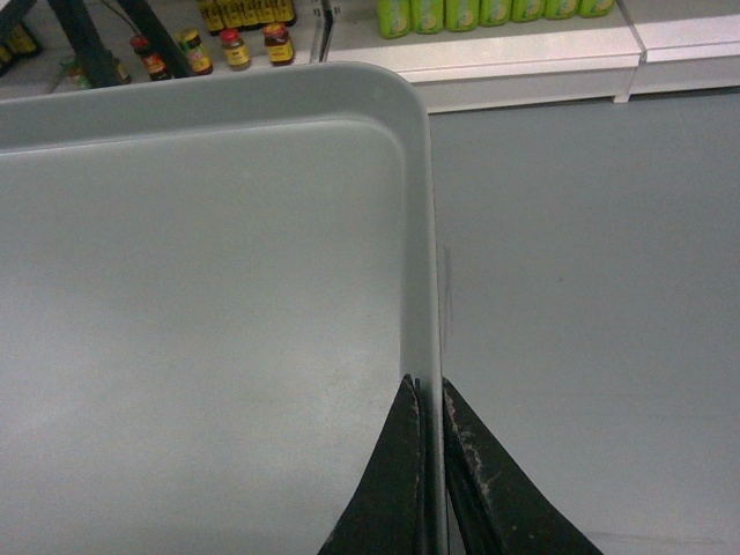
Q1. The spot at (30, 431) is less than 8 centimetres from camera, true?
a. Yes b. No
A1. b. No

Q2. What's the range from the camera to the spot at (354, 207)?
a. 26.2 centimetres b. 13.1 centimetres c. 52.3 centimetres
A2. b. 13.1 centimetres

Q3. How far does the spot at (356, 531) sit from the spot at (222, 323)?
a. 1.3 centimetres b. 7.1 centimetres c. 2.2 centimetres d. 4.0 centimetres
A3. b. 7.1 centimetres

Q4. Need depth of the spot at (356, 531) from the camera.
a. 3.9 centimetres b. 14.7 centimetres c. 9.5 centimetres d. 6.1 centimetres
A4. d. 6.1 centimetres

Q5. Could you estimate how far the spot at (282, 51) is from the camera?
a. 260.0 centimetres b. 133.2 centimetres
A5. b. 133.2 centimetres

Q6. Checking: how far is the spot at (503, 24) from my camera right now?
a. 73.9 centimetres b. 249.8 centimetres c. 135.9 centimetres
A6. c. 135.9 centimetres

